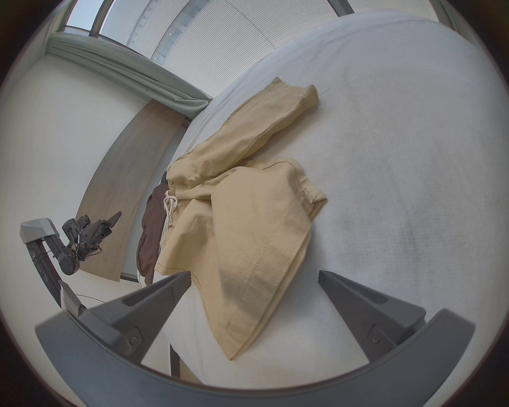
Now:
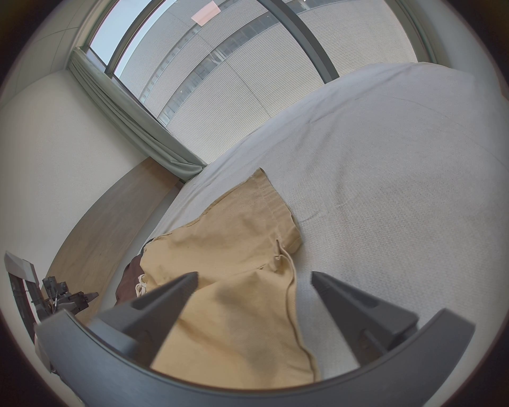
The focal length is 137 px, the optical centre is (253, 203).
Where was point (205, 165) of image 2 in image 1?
[211, 99]
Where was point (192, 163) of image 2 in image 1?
[197, 99]
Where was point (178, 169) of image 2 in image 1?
[184, 106]
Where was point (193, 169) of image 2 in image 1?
[200, 104]
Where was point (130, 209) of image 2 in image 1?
[141, 152]
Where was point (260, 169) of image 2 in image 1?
[277, 78]
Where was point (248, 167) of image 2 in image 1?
[263, 82]
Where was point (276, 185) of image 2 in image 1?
[294, 84]
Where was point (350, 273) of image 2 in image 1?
[356, 111]
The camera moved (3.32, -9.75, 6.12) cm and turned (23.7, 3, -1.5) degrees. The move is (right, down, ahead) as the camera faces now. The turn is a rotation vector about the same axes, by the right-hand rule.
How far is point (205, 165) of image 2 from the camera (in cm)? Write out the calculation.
Match in image 1: (211, 99)
Lens distortion: too large to triangulate
Depth ≈ 122.2 cm
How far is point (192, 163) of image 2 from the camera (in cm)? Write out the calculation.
Match in image 1: (197, 99)
Lens distortion: too large to triangulate
Depth ≈ 118.1 cm
